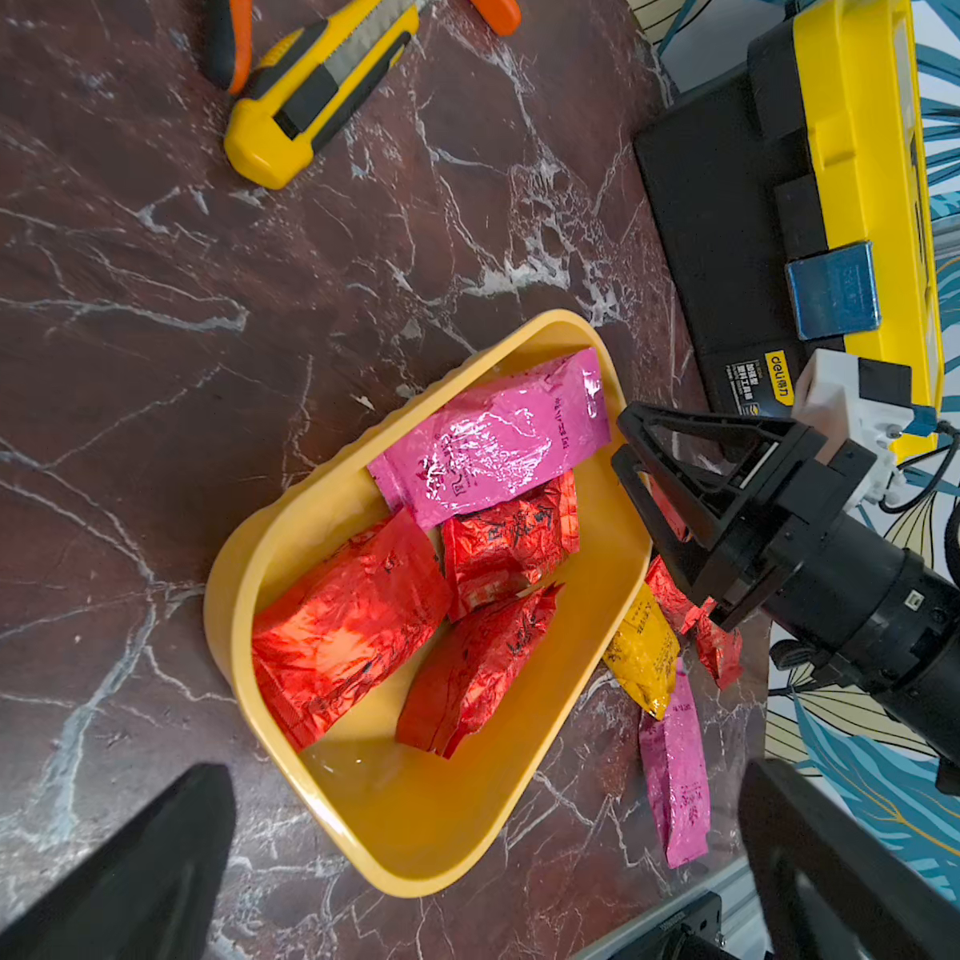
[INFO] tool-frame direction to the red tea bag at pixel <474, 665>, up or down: down
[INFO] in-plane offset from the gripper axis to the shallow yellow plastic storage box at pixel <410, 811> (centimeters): 3.3 to the left; 14.4 down
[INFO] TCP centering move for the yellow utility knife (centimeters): 7.0 to the left; 13.1 up
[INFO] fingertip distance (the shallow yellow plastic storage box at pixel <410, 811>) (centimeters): 17.2
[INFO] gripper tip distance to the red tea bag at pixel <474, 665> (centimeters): 15.7
